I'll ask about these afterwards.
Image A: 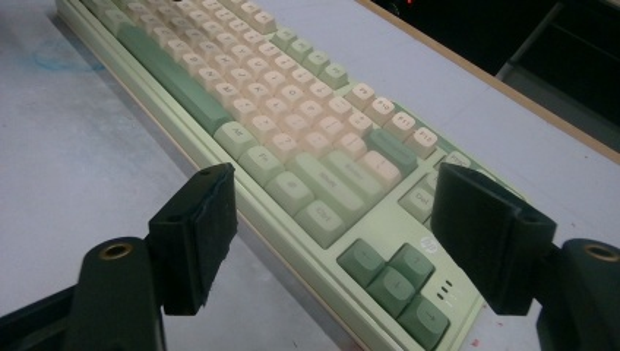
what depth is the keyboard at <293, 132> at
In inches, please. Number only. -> 7.8
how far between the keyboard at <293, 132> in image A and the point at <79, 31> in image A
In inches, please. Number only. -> 7.4
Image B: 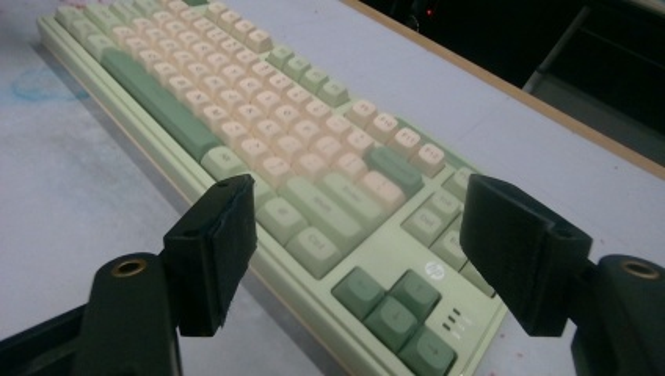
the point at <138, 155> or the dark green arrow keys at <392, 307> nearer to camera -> dark green arrow keys at <392, 307>
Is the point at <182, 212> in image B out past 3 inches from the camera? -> yes
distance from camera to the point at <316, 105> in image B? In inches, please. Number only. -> 9.0
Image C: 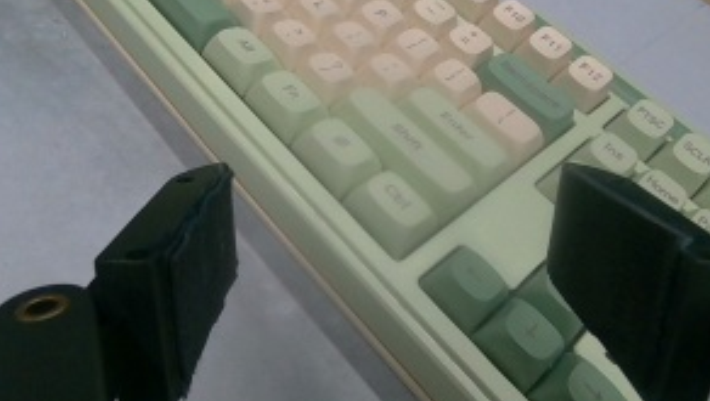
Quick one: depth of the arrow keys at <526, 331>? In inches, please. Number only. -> 5.1
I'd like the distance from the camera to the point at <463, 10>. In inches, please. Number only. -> 8.3
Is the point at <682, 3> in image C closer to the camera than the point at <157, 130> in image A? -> no
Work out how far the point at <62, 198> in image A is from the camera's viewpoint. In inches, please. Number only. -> 6.3
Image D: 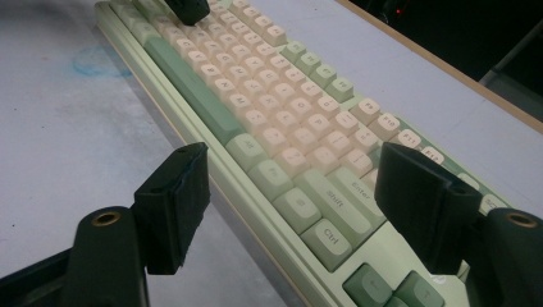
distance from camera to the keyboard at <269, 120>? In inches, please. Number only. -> 7.6
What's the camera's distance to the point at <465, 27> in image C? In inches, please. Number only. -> 7.7
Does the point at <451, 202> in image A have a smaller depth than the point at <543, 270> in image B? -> no
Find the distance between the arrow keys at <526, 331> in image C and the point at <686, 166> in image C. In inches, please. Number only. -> 3.8
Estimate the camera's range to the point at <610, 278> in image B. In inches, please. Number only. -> 2.4
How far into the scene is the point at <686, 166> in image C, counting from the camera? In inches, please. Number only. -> 7.0
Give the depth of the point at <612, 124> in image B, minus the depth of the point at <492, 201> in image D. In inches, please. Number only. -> 46.0
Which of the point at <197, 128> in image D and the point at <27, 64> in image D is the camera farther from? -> point at <27, 64> in image D
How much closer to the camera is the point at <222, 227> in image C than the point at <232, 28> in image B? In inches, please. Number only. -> 7.4
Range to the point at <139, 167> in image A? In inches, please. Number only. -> 7.3
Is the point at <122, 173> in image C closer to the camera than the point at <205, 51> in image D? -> yes
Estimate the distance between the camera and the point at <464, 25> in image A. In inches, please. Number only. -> 61.8
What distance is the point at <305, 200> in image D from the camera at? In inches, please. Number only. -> 6.0
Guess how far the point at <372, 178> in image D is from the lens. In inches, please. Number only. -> 6.8
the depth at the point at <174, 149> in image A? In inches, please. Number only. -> 7.9
